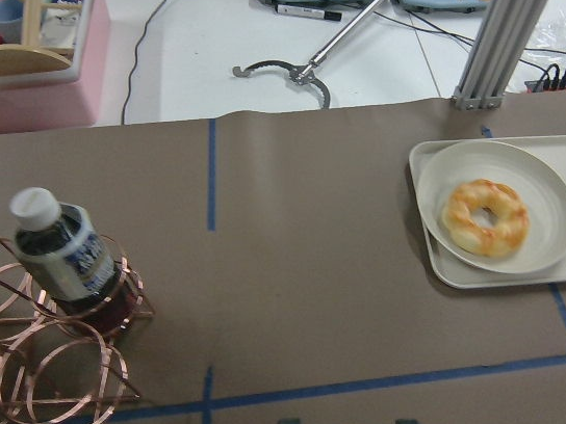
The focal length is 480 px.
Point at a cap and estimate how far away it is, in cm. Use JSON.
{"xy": [34, 206], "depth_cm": 36.6}
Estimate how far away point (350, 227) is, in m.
0.608
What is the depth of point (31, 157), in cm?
66.6
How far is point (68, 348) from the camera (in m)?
0.517
